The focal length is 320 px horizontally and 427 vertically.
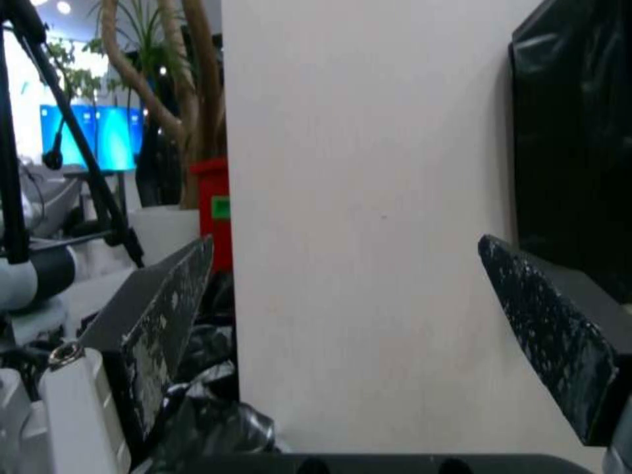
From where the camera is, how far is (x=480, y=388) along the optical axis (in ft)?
1.632

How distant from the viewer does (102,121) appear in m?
3.511

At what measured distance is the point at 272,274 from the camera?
583 millimetres

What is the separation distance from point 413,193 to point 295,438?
15.59 inches

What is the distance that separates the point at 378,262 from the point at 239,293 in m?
0.263

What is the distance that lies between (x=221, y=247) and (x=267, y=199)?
0.239 m

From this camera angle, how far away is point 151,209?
953mm

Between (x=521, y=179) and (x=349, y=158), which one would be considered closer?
(x=521, y=179)

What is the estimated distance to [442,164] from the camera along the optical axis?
48.4cm

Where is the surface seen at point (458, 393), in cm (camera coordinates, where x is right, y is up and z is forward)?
(22.7, -18.7, 50.8)

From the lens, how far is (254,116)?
1.866 ft

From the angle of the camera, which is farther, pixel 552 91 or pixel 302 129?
pixel 302 129

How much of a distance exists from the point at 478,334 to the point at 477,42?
324 mm

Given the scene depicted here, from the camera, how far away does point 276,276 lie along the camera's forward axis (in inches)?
22.87

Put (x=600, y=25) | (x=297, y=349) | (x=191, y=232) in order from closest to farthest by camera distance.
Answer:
(x=600, y=25) < (x=297, y=349) < (x=191, y=232)

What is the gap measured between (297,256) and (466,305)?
0.913 feet

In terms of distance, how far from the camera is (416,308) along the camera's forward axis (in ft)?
1.687

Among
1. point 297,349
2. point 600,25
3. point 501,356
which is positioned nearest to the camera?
point 600,25

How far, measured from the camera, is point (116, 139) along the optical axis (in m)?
3.543

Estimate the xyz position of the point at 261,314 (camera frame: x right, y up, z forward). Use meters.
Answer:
(-0.102, -0.108, 0.596)

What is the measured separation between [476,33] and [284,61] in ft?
0.978

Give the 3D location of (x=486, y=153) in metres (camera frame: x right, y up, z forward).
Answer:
(0.249, 0.092, 0.465)
